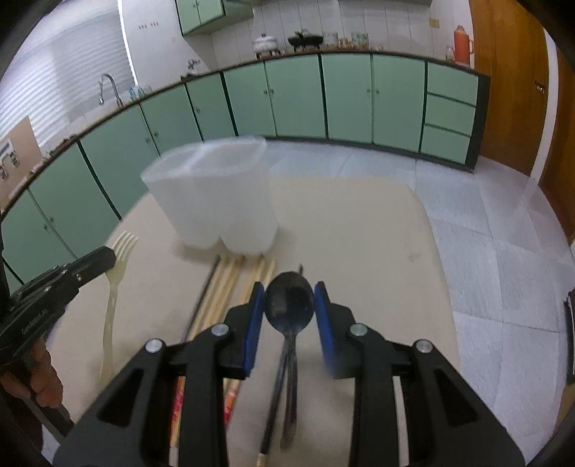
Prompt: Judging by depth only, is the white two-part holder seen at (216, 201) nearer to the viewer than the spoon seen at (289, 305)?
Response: no

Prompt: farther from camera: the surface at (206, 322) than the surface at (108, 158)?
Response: no

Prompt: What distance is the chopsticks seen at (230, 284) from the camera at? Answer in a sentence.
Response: The distance from the camera to the chopsticks seen at (230, 284) comes out to 23.9 centimetres.

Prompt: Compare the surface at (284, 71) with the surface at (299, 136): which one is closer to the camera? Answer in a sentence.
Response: Of the surface at (284, 71) and the surface at (299, 136), the camera is closer to the surface at (284, 71).

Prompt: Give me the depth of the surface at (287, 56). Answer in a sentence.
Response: In camera coordinates, the surface at (287, 56) has a depth of 124.8 centimetres.

